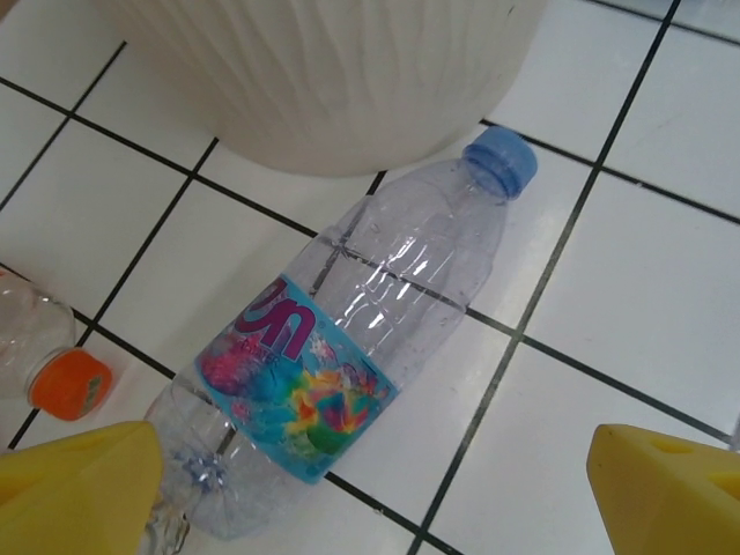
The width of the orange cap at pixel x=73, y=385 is 32 mm.
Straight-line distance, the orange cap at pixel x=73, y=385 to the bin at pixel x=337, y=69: 182 mm.
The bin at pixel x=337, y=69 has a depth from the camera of 160 mm.
